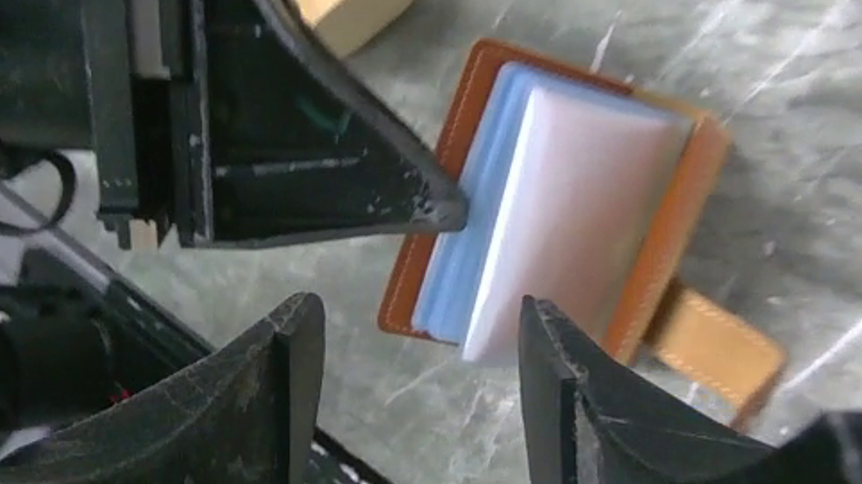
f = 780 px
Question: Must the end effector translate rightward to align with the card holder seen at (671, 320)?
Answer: yes

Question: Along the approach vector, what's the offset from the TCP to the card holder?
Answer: Still 4.7 centimeters.

